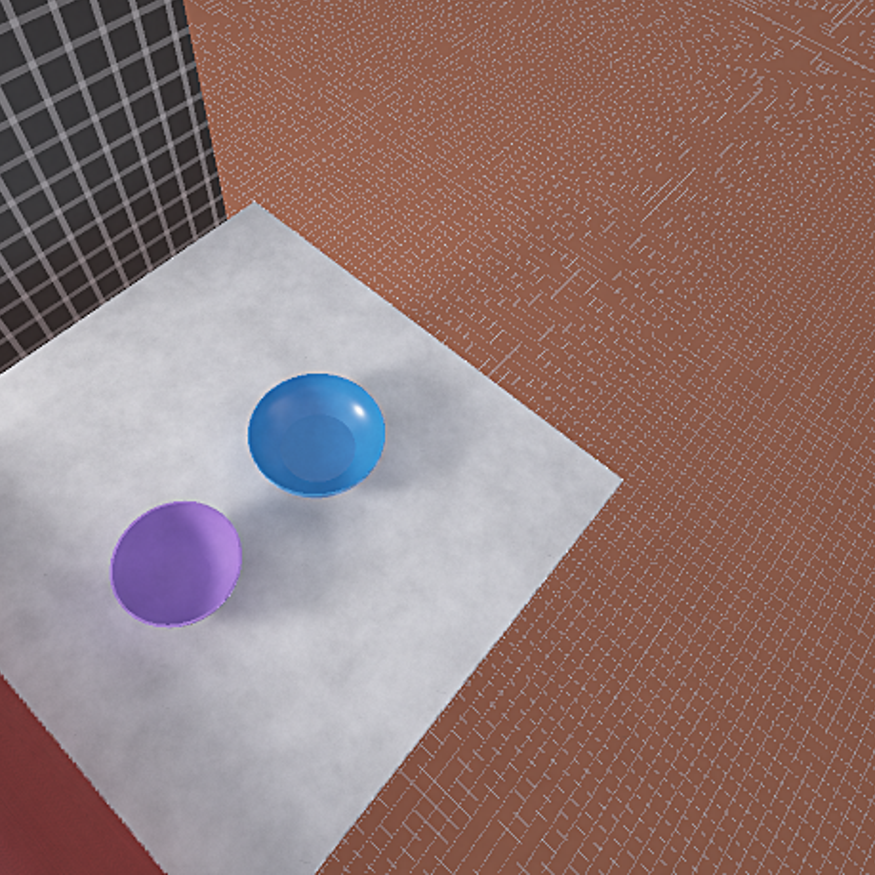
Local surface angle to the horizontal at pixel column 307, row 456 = 0°
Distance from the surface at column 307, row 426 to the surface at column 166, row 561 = 9.9 inches
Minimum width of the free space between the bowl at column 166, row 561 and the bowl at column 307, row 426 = 2.7 inches
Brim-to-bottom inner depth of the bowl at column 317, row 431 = 1.9 inches
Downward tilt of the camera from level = 62°
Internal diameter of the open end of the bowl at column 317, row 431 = 6.9 inches
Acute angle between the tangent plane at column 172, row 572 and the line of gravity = 89°
